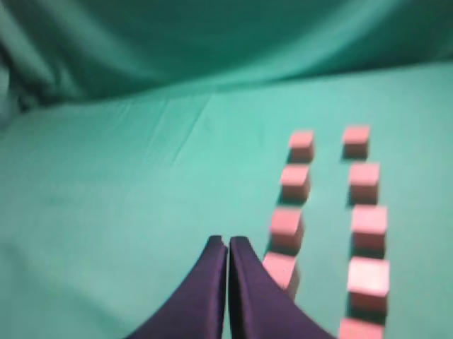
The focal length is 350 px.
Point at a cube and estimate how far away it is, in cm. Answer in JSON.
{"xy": [369, 277], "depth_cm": 29.7}
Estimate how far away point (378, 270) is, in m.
0.30
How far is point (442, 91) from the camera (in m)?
0.55
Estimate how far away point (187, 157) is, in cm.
57.4
